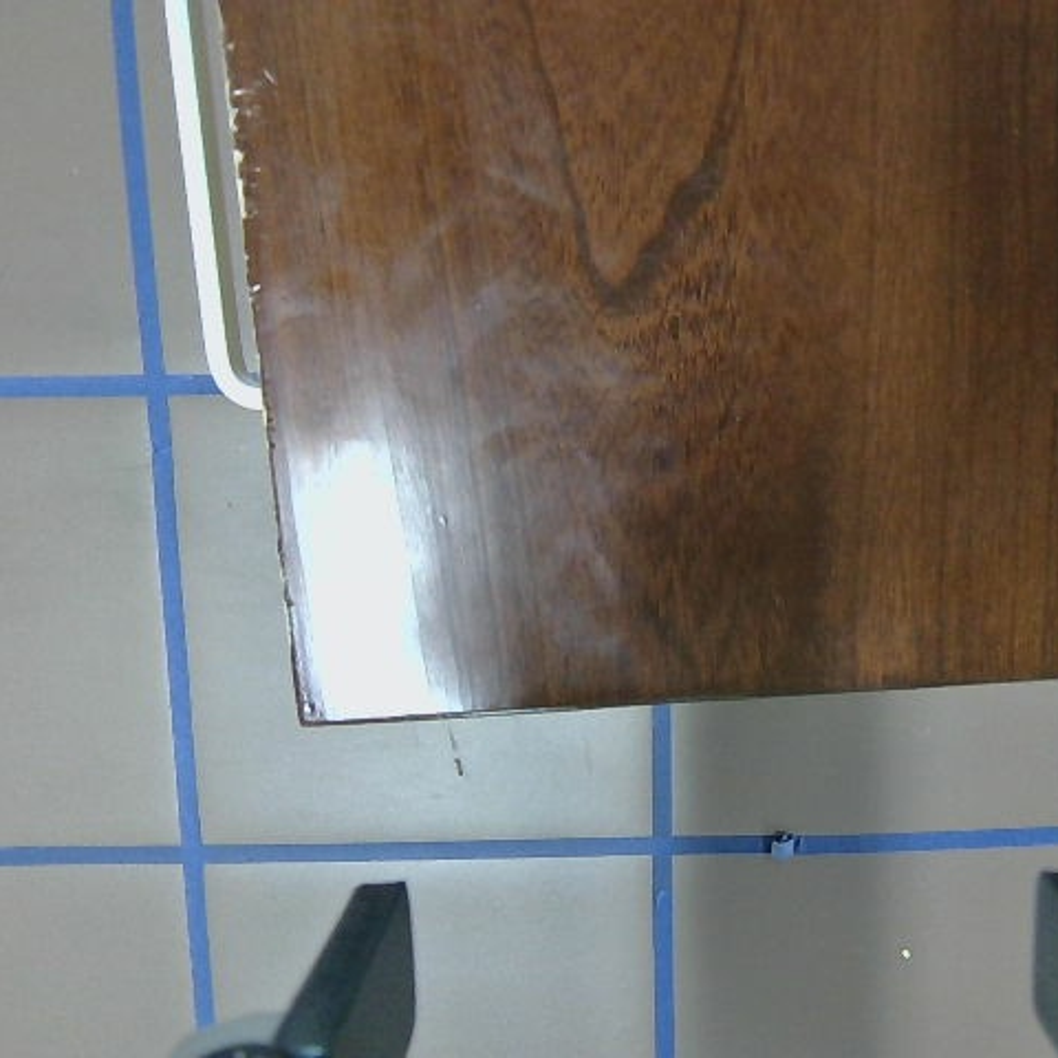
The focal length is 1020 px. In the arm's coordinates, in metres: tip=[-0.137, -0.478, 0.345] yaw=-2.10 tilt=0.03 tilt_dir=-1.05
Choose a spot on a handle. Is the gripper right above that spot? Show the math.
Handle: pixel (206, 203)
Where the gripper would land: (676, 690)
Error right in the image ≈ -0.153 m
Error up in the image ≈ 0.155 m
Image right, in the arm's axes = (cos(yaw), sin(yaw)) = (cos(-2.10), sin(-2.10)) = (-0.505, -0.863)
Image up, in the arm's axes = (-sin(yaw), cos(yaw)) = (0.863, -0.505)
Move = error right · image right + error up · image up = -0.153 · (-0.505, -0.863) + 0.155 · (0.863, -0.505) = (0.211, 0.054) m
Goal = tip + move = (-0.137, -0.478) + (0.211, 0.054) = (0.074, -0.424) m
Length of the move = √(0.211² + 0.054²) = 0.218 m
Lined up (within 0.02 m)? 0.218 ≥ 0.02, so no
